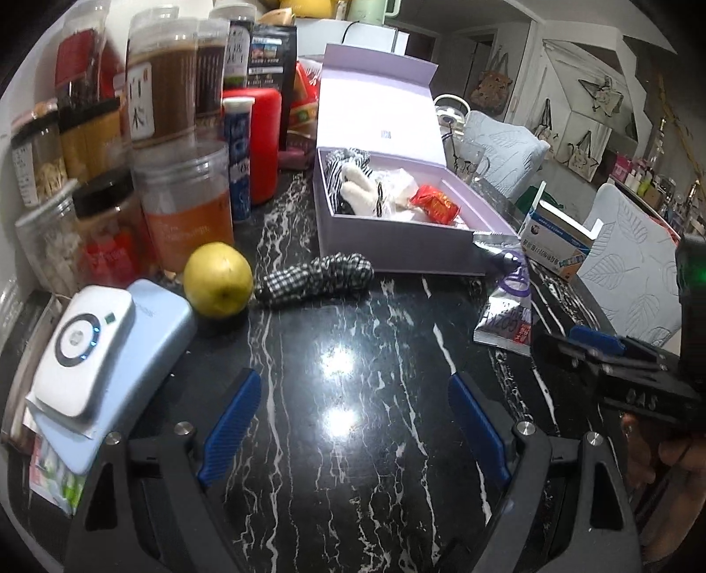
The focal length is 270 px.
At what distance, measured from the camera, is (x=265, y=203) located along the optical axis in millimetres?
333

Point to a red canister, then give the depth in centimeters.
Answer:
[260,141], 26.7 centimeters

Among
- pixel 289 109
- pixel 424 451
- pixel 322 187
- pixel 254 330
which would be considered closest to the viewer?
pixel 424 451

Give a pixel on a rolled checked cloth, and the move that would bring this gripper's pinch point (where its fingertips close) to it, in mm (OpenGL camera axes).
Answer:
(316, 280), offset (-28, 49, -85)

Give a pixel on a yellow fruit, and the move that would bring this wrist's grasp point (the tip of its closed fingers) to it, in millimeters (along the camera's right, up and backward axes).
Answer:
(219, 280), offset (-88, 46, -35)

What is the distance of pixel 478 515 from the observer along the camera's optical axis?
11.7 cm

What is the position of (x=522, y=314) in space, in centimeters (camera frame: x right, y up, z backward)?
(15.8, -1.5, -21.5)

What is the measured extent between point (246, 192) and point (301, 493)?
0.289 m

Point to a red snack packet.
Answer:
(434,205)

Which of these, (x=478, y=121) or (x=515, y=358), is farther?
(x=478, y=121)

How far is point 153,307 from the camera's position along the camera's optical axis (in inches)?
6.11

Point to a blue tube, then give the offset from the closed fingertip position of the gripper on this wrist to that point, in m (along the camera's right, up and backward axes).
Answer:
(238, 159), offset (-0.117, 0.179, -0.108)

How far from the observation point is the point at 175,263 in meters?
0.193

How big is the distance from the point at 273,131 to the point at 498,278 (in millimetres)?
304

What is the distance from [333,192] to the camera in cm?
28.4

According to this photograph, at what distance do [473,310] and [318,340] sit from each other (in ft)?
0.514

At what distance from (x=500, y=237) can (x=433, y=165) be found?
0.226 meters

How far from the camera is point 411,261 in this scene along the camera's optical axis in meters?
0.263

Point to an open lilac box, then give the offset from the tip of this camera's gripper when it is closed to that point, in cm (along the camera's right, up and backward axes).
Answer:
(399, 247), offset (4.5, 8.2, -11.8)

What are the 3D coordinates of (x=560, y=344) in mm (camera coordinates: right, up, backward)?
(132, -30, -132)

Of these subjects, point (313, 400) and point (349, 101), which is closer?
point (313, 400)

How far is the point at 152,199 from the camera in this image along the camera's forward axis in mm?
155

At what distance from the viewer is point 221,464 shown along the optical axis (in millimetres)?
66
